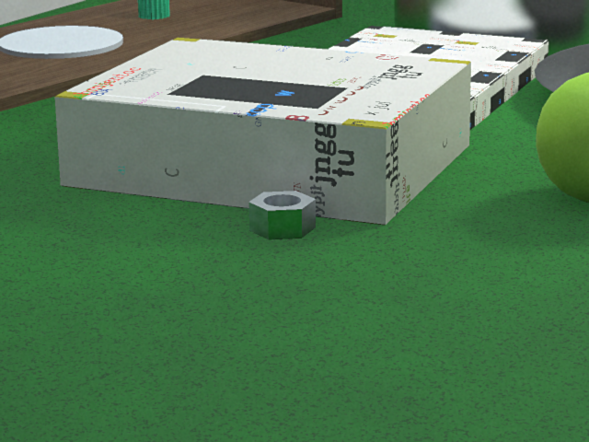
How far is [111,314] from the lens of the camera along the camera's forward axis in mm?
784

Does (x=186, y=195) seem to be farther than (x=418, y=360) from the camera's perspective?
Yes

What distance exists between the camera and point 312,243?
87.5 cm

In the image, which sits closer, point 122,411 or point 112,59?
point 122,411

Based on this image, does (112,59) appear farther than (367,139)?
Yes

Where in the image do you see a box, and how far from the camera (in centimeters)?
(267,126), 90.9 centimeters

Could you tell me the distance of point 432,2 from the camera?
1.278 meters

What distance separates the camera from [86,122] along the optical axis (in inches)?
37.57

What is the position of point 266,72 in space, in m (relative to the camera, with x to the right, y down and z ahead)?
(-0.017, -0.092, 1.004)

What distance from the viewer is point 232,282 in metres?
0.823

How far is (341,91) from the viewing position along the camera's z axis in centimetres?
95.7

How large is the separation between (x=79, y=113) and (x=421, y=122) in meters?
0.202

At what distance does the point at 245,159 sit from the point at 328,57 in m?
0.145

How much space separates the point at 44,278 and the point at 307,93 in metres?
0.211

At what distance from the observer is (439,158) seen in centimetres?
98.4

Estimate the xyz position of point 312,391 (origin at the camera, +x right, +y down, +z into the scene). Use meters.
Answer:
(0.008, 0.074, 0.699)

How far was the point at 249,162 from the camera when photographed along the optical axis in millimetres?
921

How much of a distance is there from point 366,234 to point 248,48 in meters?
0.226

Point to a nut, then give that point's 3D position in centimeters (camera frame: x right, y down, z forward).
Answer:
(282, 215), at (-0.7, -0.3, 87.7)
